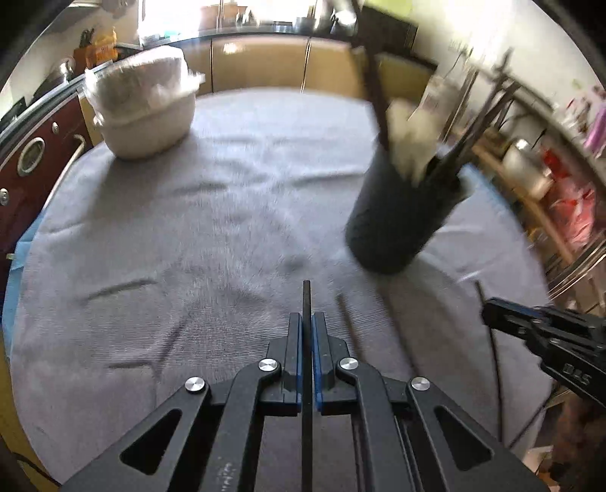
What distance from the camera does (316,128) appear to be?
35.3 cm

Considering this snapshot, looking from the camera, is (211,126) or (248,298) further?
(211,126)

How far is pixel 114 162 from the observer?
26.2 cm

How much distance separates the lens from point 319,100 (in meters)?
0.451

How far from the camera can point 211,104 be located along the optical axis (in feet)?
1.301

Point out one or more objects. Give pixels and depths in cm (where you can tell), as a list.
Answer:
- white covered bowl [144, 109]: 19.6 cm
- black utensil holder [397, 223]: 15.5 cm
- dark chopstick [305, 299]
- round table [189, 226]: 20.9 cm

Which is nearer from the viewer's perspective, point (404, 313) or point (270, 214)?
point (404, 313)

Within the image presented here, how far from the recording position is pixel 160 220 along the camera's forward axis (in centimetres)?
20.9

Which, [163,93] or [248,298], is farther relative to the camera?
[163,93]

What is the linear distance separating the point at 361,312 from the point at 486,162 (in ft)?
2.534

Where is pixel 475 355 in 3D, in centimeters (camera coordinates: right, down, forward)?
(16.9, 9.4, 16.8)

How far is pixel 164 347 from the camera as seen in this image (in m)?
0.145

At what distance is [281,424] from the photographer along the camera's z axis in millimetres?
130

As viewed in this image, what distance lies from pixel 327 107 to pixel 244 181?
325 millimetres

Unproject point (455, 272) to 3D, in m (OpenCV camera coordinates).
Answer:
(0.171, 0.014, 0.220)

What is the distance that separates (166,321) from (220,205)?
0.424ft

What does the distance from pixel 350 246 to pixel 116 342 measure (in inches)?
8.80

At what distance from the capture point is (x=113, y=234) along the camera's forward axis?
191mm
